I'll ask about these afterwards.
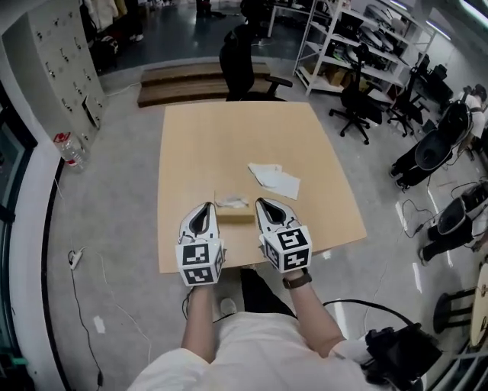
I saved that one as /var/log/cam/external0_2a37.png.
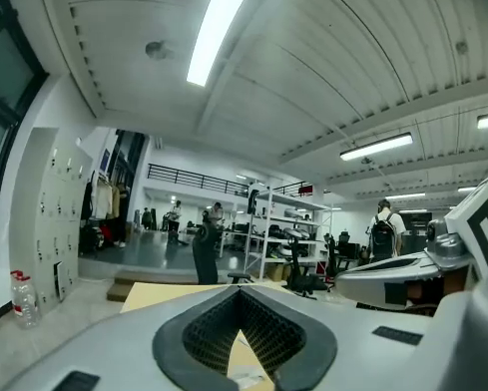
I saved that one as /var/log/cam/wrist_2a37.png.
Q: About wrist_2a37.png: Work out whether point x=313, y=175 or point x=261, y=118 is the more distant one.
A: point x=313, y=175
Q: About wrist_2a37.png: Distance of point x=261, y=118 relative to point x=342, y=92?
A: 115 cm
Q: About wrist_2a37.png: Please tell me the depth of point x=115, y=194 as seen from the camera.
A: 251 cm
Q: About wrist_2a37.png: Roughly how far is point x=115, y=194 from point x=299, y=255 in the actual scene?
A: 414 cm
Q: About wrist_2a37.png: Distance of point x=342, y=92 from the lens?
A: 146 cm
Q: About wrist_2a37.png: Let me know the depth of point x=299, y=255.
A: 306 cm
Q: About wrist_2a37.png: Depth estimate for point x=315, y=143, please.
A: 252 cm
